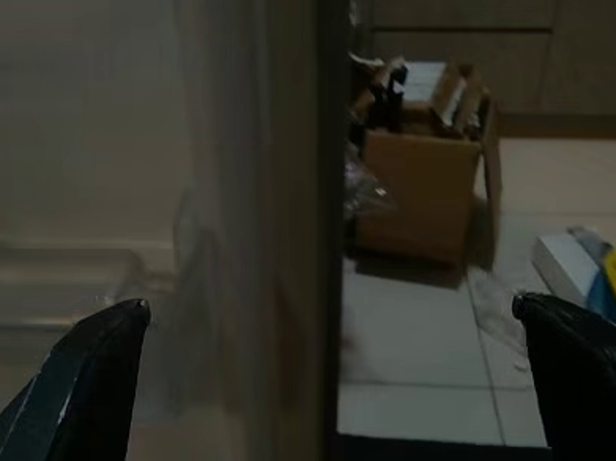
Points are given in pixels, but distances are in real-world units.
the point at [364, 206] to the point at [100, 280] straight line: 0.72 meters
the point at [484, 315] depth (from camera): 1.24 meters
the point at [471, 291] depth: 1.28 meters
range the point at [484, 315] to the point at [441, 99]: 0.42 meters
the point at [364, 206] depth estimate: 0.99 meters
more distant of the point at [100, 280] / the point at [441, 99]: The point at [441, 99]
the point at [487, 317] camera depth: 1.23 meters
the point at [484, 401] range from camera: 1.09 meters
